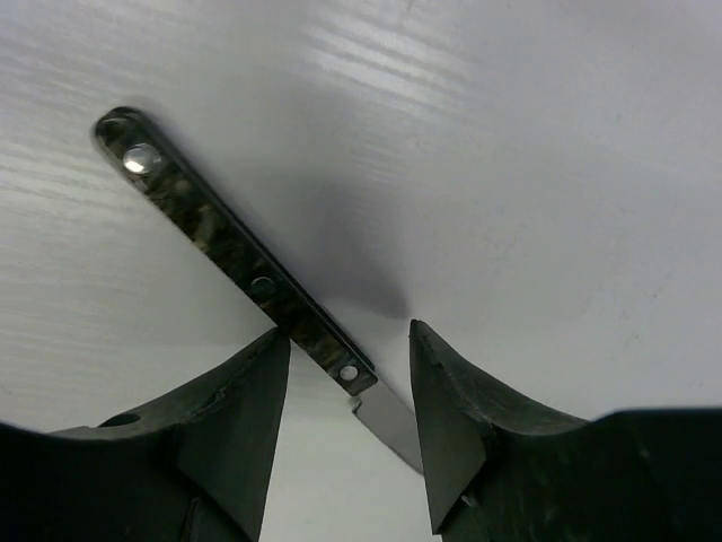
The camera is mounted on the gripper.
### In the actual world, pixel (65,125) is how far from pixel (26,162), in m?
0.014 m

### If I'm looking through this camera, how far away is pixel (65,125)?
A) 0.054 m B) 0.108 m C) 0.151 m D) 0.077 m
B) 0.108 m

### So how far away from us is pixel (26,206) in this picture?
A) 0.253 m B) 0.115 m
B) 0.115 m

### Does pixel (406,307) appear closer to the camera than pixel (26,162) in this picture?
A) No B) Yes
A) No

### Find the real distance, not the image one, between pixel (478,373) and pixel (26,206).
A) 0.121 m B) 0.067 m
A) 0.121 m

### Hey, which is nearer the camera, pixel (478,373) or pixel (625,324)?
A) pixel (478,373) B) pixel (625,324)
A) pixel (478,373)

